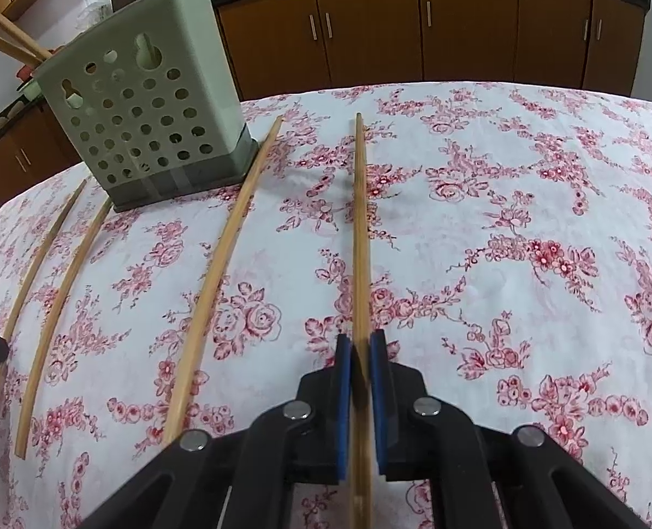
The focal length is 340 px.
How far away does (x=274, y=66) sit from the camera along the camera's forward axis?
1.163 meters

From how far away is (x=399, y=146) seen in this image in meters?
0.219

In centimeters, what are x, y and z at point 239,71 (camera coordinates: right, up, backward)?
(-37.0, 77.8, -117.3)

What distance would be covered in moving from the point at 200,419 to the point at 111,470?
58 millimetres

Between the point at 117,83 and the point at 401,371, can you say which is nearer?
the point at 401,371

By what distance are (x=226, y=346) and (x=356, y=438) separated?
0.227ft

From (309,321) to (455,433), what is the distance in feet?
0.282

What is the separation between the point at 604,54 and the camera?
89.2cm

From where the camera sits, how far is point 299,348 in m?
0.136

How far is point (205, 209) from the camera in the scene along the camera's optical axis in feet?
0.693

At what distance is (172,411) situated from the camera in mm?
122

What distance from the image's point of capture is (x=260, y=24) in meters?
1.021

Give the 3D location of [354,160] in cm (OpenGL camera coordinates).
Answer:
(1.8, 7.0, -21.6)

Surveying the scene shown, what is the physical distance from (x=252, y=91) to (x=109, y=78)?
126.6cm

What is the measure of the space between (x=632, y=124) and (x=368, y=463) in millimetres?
380

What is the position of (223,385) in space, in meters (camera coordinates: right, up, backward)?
(-0.044, -0.051, -0.130)

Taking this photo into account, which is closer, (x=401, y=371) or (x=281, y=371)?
(x=401, y=371)

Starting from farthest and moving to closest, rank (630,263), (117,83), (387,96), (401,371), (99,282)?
(387,96) → (99,282) → (117,83) → (630,263) → (401,371)

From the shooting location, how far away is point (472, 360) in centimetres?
11.7

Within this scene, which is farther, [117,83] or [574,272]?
[117,83]

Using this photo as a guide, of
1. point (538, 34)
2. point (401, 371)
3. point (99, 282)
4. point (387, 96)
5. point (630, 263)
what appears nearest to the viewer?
point (401, 371)

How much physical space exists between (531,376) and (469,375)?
2.5 centimetres

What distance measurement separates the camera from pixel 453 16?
37.48 inches
